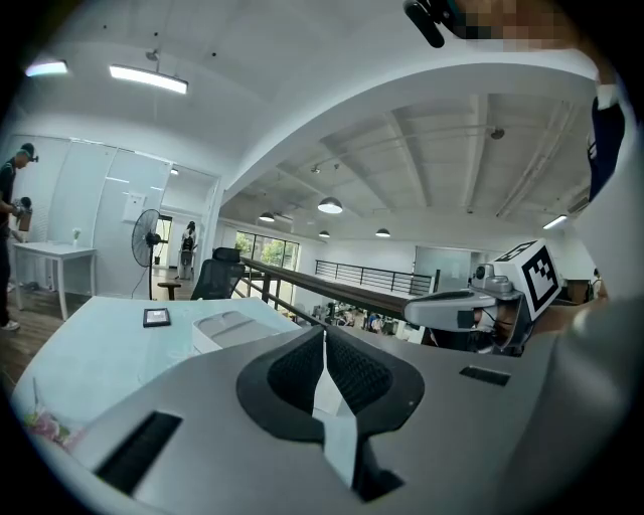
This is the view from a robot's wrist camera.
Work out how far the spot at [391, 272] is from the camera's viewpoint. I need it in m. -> 6.151m.
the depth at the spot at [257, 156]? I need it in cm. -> 167.4cm.
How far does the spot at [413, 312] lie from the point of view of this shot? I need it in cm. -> 15.7cm.
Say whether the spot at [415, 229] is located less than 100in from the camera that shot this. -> Nope.
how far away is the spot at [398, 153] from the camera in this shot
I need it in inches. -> 111.9in.
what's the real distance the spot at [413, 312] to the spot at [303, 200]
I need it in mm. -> 6119mm.
